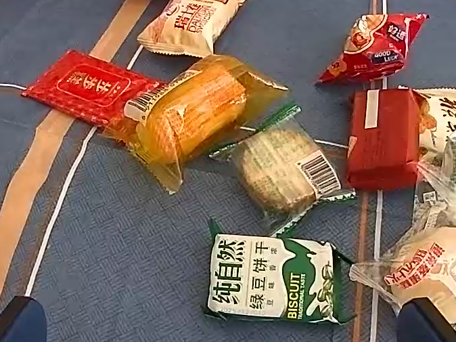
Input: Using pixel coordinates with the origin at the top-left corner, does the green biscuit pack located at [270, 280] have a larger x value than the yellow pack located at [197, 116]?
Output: Yes.
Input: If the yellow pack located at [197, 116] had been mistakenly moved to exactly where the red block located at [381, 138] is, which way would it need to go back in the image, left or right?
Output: Left.
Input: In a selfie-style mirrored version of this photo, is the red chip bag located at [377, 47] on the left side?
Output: Yes.
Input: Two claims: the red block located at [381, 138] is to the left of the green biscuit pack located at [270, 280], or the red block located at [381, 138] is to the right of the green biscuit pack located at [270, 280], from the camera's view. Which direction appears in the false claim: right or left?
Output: Left.
